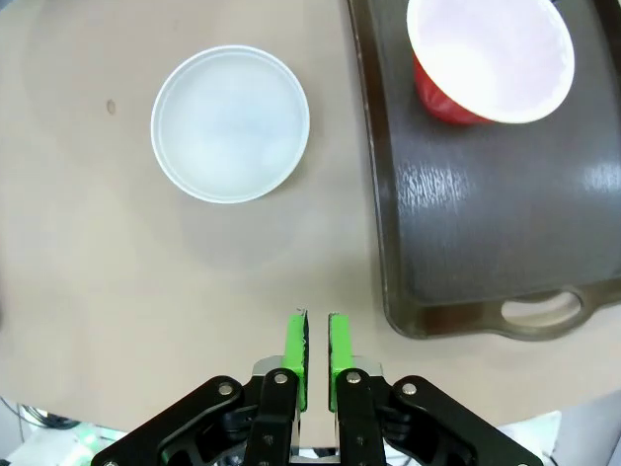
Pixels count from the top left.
> What's the depth to the bowl at (229, 123)?
It's 28.8 cm away.
> Is point (29, 93) farther from the camera than point (583, 129), or is it the other way around?
Point (29, 93) is the farther one.
> depth of point (55, 263)
Approximately 33.0 cm.
> Distance of the bowl at (229, 123) relative to point (29, 93)?
My estimate is 28.1 cm.
> How far away does point (388, 361) sit from the point where this was shot?
29.8 cm or so.
